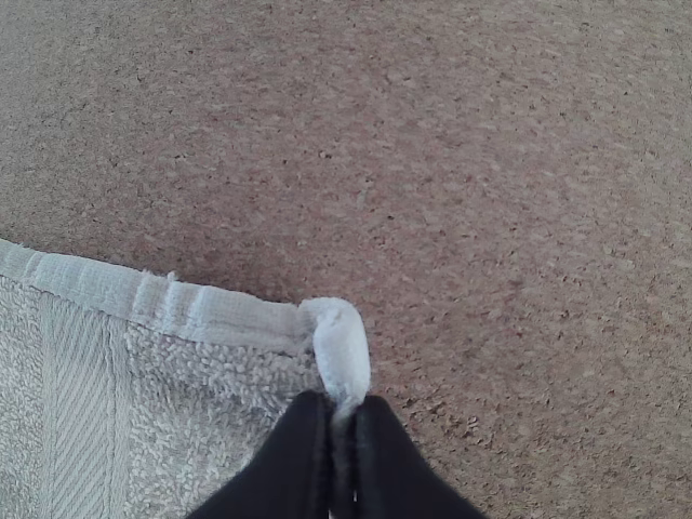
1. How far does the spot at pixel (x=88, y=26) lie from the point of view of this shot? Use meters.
0.126 meters
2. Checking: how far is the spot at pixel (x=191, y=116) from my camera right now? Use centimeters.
11.7 centimeters
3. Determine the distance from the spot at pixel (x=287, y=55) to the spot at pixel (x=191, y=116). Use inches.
0.9 inches
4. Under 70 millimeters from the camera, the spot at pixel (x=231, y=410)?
No
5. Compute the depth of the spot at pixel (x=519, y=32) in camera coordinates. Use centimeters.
10.3 centimeters
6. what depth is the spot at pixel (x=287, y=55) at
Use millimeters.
113 millimeters
